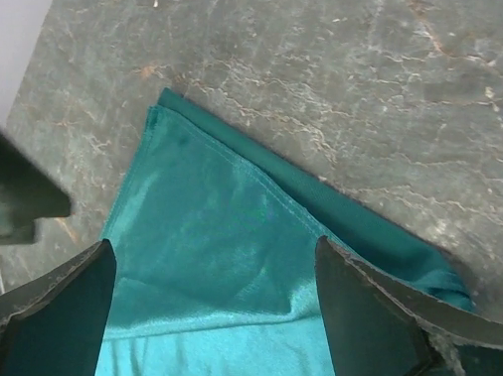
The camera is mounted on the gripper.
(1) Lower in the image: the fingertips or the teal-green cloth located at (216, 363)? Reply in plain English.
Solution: In the image, the teal-green cloth located at (216, 363) appears lower than the fingertips.
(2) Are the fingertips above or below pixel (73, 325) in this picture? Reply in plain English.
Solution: The fingertips appear above pixel (73, 325) in the picture.
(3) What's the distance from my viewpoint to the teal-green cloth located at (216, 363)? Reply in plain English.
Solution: Looks like 24.8 cm.
